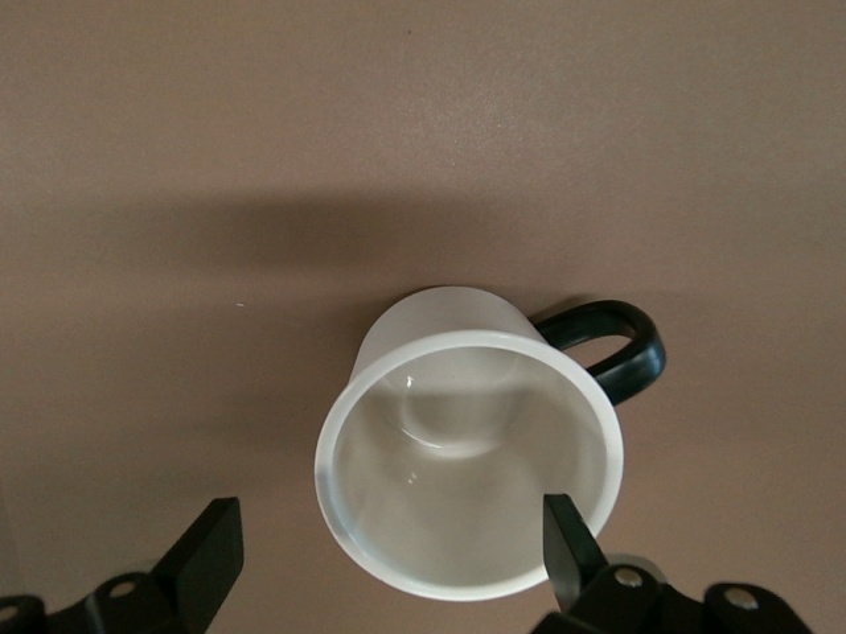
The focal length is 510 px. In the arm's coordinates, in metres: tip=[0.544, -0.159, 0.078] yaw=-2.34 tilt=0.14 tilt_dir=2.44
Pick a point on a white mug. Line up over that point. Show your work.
White mug: pixel (463, 419)
Going straight down, the gripper lands at: (399, 405)
Offset right in the image: about 0.030 m
Offset up in the image: about -0.008 m
Image right, in the arm's axes = (cos(yaw), sin(yaw)) = (cos(-2.34), sin(-2.34)) = (-0.696, -0.718)
Image up, in the arm's axes = (-sin(yaw), cos(yaw)) = (0.718, -0.696)
Move = offset right * image right + offset up * image up = 0.030 * (-0.696, -0.718) + (-0.008) * (0.718, -0.696) = (-0.027, -0.016) m
Goal = tip + move = (0.544, -0.159) + (-0.027, -0.016) = (0.517, -0.175) m
Length of the move = sqrt((-0.027)^2 + (-0.016)^2) = 0.031 m
Lined up before the move (within 0.02 m)? 0.031 >= 0.02, so no
